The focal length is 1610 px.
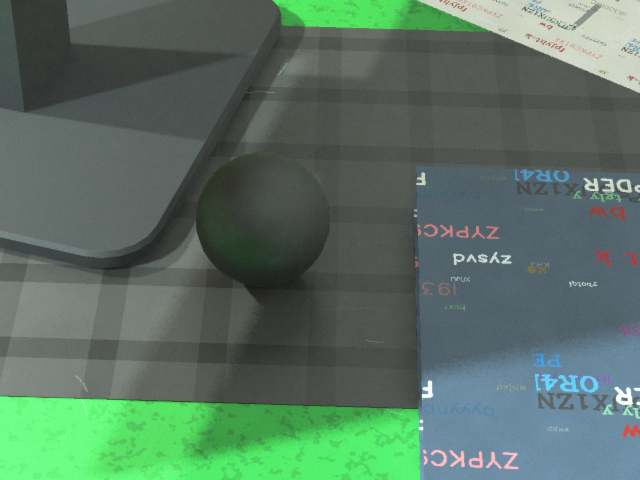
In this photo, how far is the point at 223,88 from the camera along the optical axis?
2.564 feet

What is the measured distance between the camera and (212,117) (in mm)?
764

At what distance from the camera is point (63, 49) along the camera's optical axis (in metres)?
0.793

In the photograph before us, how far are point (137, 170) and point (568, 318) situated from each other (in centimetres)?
21.0

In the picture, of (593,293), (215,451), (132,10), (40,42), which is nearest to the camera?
(215,451)

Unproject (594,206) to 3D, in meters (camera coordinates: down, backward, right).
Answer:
(-0.015, -0.706, 0.120)

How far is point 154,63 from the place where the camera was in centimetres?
79.6

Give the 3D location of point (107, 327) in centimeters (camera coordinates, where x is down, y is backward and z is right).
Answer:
(3.6, -67.1, -8.9)

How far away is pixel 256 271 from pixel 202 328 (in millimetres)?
34

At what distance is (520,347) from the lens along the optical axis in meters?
0.640

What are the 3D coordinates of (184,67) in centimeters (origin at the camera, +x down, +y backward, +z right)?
(-8.5, -79.4, -6.7)

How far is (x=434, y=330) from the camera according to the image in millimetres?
646

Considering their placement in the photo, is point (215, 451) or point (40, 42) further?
point (40, 42)

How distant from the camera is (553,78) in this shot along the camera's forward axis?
811 millimetres

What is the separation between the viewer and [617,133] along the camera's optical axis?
778 mm

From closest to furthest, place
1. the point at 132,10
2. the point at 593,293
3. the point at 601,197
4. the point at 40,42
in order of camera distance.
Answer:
1. the point at 593,293
2. the point at 601,197
3. the point at 40,42
4. the point at 132,10

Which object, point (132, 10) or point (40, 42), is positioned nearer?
point (40, 42)

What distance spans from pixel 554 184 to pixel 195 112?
17.5 centimetres

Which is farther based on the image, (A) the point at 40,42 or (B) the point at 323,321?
(A) the point at 40,42

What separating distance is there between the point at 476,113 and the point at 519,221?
10.5 centimetres

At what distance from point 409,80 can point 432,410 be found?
24.1 centimetres

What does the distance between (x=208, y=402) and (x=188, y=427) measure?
1.5 centimetres

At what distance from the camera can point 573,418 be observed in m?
0.612
